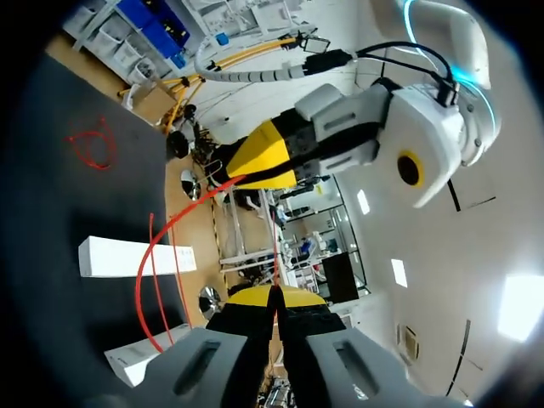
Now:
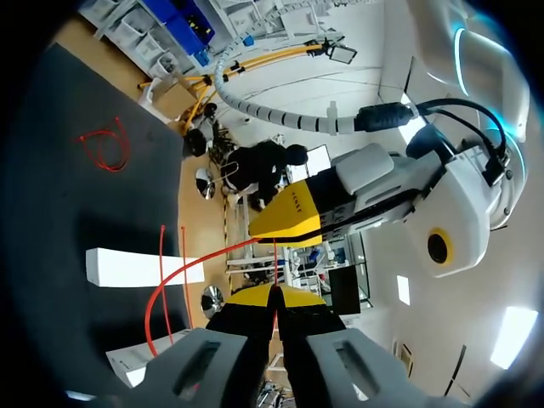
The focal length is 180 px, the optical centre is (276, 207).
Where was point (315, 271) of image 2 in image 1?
[309, 262]
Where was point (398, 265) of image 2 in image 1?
[390, 248]
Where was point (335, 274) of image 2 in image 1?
[329, 263]
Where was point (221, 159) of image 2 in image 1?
[204, 159]
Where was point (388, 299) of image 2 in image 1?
[385, 284]
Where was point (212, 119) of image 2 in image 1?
[193, 121]
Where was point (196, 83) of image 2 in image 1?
[175, 86]
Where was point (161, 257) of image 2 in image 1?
[152, 250]
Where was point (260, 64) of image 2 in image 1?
[236, 61]
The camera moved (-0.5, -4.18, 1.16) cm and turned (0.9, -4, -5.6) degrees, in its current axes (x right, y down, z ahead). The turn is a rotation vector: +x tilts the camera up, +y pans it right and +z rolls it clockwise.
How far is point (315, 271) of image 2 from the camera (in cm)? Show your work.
Same point in image 1: (309, 262)
Lens distortion: small
Without the rotation = (309, 262) rotated by (-0.9, 4, 5.6) degrees = (317, 270)
Disparity in x = 317 - 315 = 2 px, too small to triangulate
Depth ~ 280.2 cm
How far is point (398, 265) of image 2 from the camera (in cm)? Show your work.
Same point in image 1: (390, 248)
Lens distortion: too large to triangulate
Depth ~ 295.5 cm
